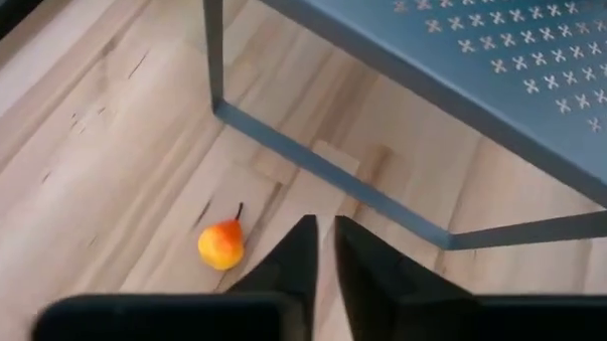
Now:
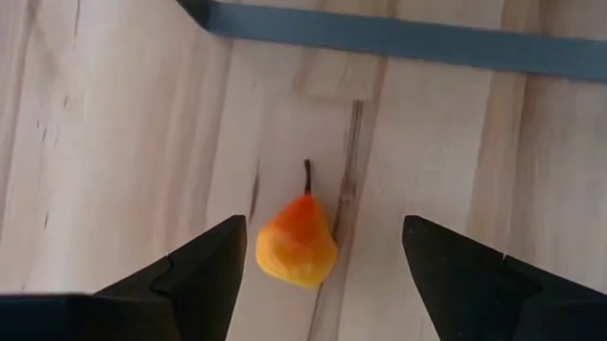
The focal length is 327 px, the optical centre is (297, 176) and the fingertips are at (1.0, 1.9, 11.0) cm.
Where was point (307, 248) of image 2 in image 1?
[230, 245]
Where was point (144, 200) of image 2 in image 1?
[129, 190]
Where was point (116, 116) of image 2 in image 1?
[134, 132]
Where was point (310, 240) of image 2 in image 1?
[233, 241]
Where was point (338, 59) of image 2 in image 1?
[276, 157]
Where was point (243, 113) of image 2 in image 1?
[215, 163]
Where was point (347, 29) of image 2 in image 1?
[286, 145]
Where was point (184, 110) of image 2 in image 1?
[181, 148]
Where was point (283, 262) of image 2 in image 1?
[215, 248]
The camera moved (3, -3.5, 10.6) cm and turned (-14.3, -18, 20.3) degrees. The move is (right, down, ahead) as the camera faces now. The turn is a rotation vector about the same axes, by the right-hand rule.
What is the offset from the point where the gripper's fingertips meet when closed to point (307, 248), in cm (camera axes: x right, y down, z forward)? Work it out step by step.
In image 1: (230, 245)
Lens distortion: small
Corrected for the turn = (230, 245) rotated by (14.3, 18, -20.3) degrees = (346, 164)
Shift in y = 164 − 248 = -84 px
Pixels from centre = 164 − 176 = -12 px
Depth = (focal length × move down − pixels from centre × move ahead) ÷ shift = (327 × (-3.5) − (-12) × 10.6) ÷ (-84) = (-1144.5 − (-127.2)) ÷ (-84) = -1017.3 ÷ (-84) = 12.1 cm
Right of the camera = (x − centre x) × depth ÷ focal length = (307 − 297) × 12.1 ÷ 327 = 0.4 cm
Down from the camera = (y − centre y) × depth ÷ focal length = (248 − 176) × 12.1 ÷ 327 = 2.7 cm
Offset = (right, down, depth) − fingertips = (0.4, 2.7, 12.1) − (1.0, 1.9, 11.0) = (-0.6, 0.8, 1.1) cm
Between the fingers? maybe
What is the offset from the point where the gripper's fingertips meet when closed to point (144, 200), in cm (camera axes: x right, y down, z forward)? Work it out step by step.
In image 1: (129, 190)
Lens distortion: small
Corrected for the turn = (129, 190) rotated by (14.3, 18, -20.3) degrees = (242, 147)
Shift in x = 242 − 144 = 98 px
Pixels from centre = 242 − 297 = -55 px
Depth = (focal length × move right − pixels from centre × move ahead) ÷ shift = (327 × 3 − (-55) × 10.6) ÷ 98 = (981 − (-583)) ÷ 98 = 1564 ÷ 98 = 16.0 cm
Right of the camera = (x − centre x) × depth ÷ focal length = (144 − 297) × 16.0 ÷ 327 = -7.5 cm
Down from the camera = (y − centre y) × depth ÷ focal length = (200 − 176) × 16.0 ÷ 327 = 1.2 cm
Offset = (right, down, depth) − fingertips = (-7.5, 1.2, 16.0) − (1.0, 1.9, 11.0) = (-8.5, -0.7, 5.0) cm
Between the fingers? no
